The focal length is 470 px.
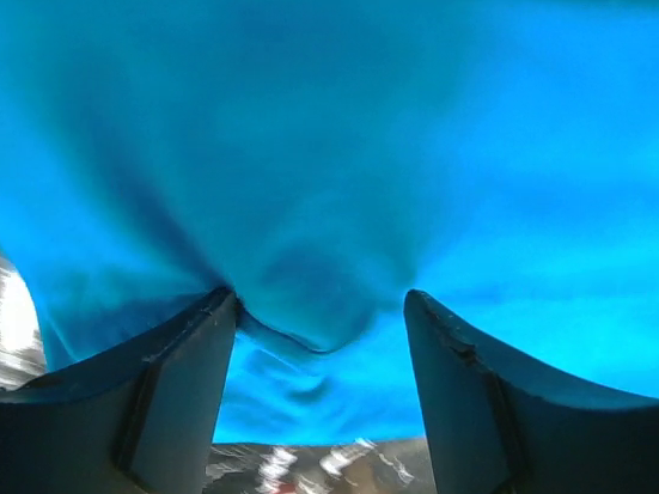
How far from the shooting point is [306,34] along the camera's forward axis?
9.8 cm

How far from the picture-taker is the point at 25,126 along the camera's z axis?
0.329ft

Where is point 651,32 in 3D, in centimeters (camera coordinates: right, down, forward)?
(7.7, -5.1, 11.0)

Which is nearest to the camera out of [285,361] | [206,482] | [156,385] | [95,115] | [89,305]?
[156,385]

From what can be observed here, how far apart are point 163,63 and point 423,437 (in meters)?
0.229

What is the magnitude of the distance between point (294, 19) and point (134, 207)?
0.203 feet

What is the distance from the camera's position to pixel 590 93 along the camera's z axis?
0.119 m

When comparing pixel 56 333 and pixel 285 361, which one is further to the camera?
pixel 285 361

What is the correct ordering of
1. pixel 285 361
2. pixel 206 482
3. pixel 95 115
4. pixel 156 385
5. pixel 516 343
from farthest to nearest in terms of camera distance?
pixel 206 482
pixel 516 343
pixel 285 361
pixel 95 115
pixel 156 385

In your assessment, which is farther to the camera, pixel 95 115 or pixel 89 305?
pixel 89 305

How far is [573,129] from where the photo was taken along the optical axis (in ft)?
0.412

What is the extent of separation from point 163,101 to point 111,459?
73 millimetres

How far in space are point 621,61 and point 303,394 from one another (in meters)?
0.155

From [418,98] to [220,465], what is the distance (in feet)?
0.685

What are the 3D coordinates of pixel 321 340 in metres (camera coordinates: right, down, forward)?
(-0.003, 0.033, 0.167)

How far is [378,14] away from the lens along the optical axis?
9.8cm

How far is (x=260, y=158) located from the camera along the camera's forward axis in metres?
0.117

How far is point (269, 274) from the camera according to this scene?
143 mm

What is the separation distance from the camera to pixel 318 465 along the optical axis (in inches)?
10.21

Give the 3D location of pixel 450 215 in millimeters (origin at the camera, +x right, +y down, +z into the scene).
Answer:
(36, -9, 140)

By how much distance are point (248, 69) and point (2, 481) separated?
84 mm

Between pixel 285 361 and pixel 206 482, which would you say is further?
pixel 206 482

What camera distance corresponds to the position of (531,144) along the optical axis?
127 mm
